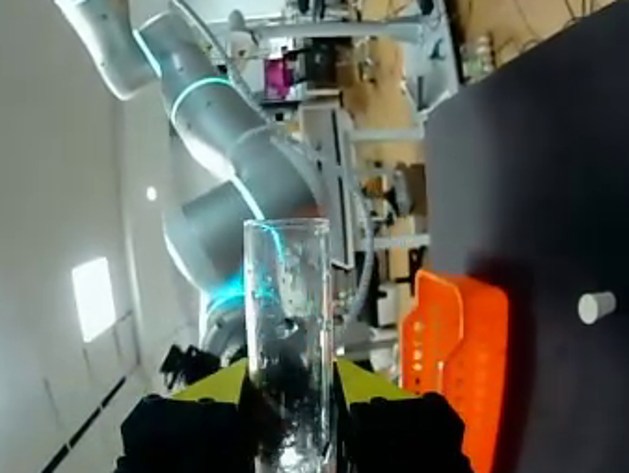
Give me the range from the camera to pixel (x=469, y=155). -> 47.8 cm.
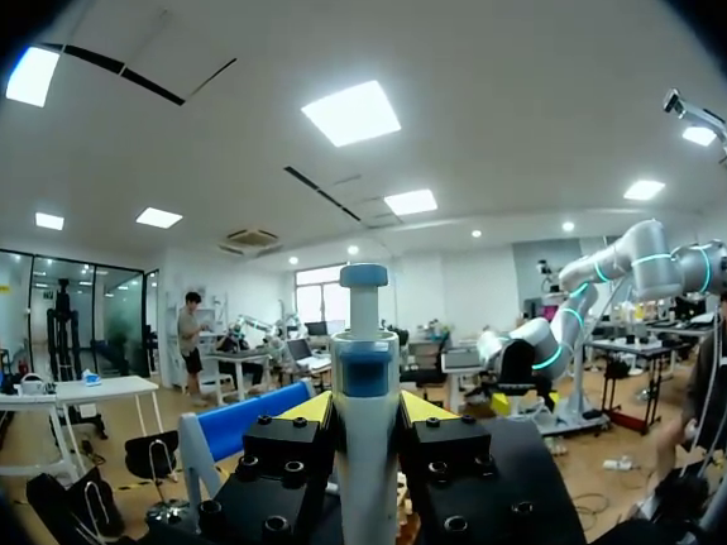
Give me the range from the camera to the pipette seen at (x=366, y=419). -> 8.0 cm.
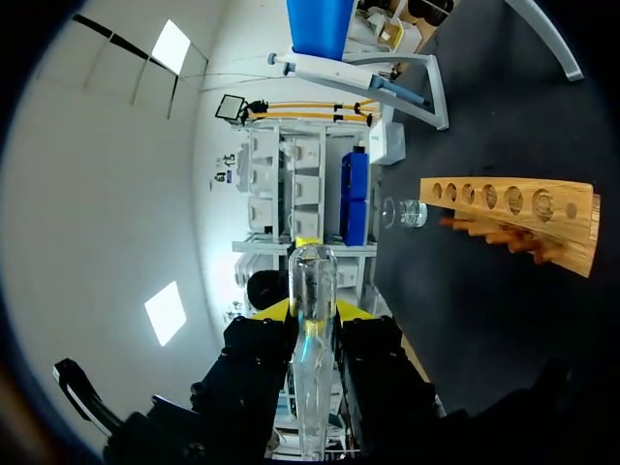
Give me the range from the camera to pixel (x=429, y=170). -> 36.2 cm.
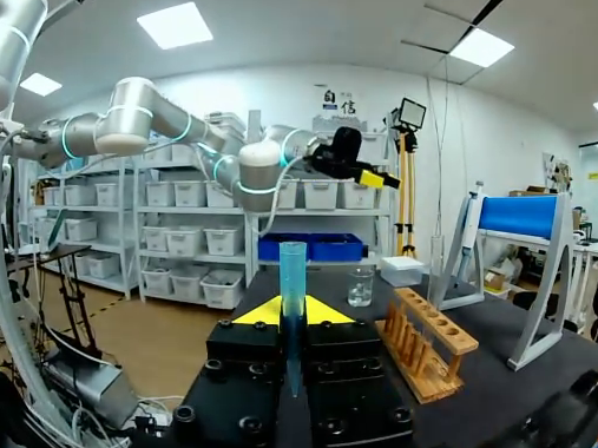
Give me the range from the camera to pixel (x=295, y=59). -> 236.3 cm.
